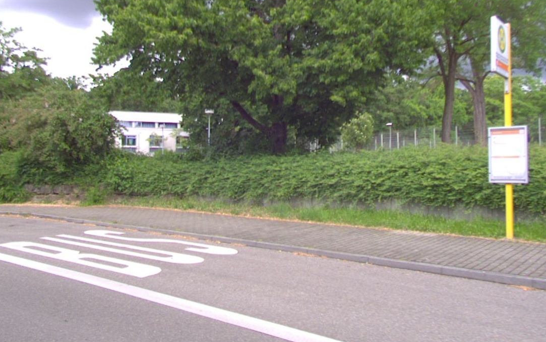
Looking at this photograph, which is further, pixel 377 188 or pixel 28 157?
pixel 28 157

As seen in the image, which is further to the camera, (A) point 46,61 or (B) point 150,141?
(B) point 150,141

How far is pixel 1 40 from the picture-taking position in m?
53.7

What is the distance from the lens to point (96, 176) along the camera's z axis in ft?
49.3

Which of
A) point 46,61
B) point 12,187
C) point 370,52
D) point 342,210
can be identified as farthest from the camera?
point 46,61

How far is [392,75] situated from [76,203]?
31.7 ft

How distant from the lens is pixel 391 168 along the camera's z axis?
36.3ft

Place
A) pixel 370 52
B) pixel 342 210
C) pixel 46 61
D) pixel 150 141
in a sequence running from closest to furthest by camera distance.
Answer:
pixel 342 210, pixel 370 52, pixel 46 61, pixel 150 141

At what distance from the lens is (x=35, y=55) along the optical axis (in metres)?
54.5

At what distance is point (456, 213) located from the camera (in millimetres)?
10085

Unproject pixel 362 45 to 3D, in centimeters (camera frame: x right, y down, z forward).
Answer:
(215, -293, 1209)

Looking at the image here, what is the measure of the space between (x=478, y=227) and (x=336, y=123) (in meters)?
7.06

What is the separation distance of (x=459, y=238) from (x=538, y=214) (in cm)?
189

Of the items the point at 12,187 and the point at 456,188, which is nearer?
the point at 456,188

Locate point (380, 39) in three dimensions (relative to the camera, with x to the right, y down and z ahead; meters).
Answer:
(2.60, -3.10, 12.25)

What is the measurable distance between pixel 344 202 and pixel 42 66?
53.4m

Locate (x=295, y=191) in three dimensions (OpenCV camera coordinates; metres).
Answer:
(0.55, 0.47, 12.37)

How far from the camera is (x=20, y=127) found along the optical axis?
1435 cm

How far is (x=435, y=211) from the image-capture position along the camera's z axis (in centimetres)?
1029

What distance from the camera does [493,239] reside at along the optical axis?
8.15m

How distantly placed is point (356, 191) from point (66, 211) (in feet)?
24.7

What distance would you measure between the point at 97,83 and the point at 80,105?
0.92 meters

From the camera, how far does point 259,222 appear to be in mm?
10481
